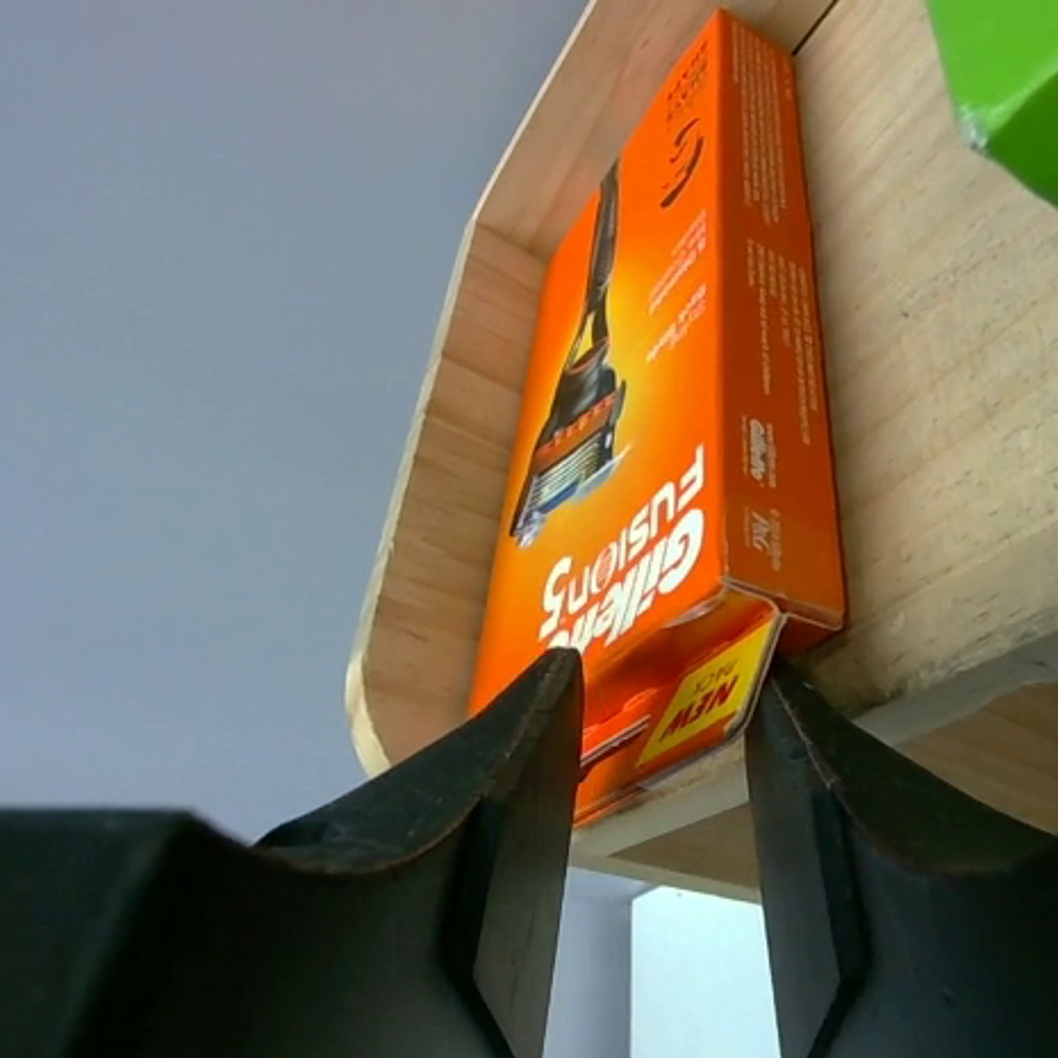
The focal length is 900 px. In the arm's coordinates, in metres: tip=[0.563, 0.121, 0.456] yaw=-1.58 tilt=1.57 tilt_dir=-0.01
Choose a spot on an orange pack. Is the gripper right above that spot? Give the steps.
Orange pack: pixel (665, 540)
Spot straight below the gripper: (646, 656)
Error right in the picture ≈ 0.009 m
Error up in the picture ≈ 0.018 m
Picture right, in the arm's axes = (cos(yaw), sin(yaw)) = (cos(-1.58), sin(-1.58)) = (-0.009, -1.000)
Picture up, in the arm's axes = (-sin(yaw), cos(yaw)) = (1.000, -0.009)
Move = error right × picture right + error up × picture up = 0.009 × (-0.009, -1.000) + 0.018 × (1.000, -0.009) = (0.018, -0.009) m
Goal = tip + move = (0.563, 0.121) + (0.018, -0.009) = (0.581, 0.112) m
Distance to move = √(0.018² + (-0.009)²) = 0.02012 m
Lined up (within 0.02 m)? 0.02012 ≥ 0.02, so no
